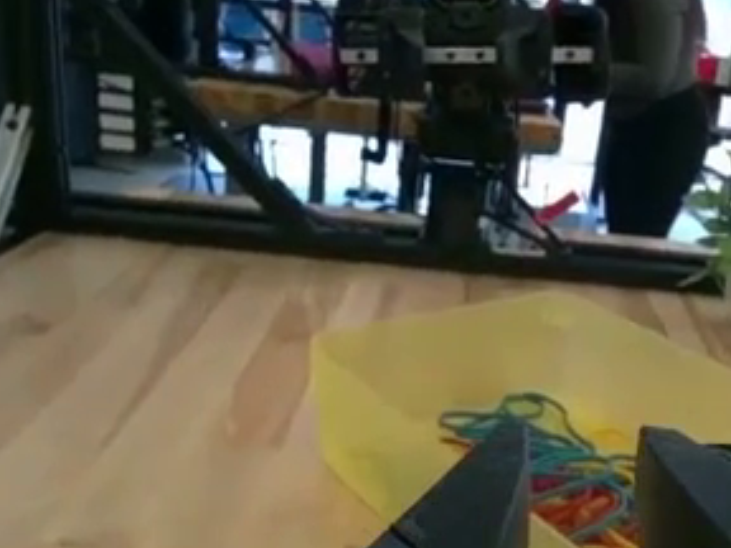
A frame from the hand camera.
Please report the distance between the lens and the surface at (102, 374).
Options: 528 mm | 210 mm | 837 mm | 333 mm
528 mm
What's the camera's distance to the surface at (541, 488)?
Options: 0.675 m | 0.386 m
0.386 m
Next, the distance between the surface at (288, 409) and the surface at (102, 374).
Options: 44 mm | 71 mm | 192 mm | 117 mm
117 mm
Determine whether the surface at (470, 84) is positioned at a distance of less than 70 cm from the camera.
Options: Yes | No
Yes
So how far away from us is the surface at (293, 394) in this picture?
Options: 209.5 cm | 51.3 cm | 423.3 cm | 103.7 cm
51.3 cm
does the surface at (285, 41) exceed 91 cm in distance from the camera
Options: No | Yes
Yes
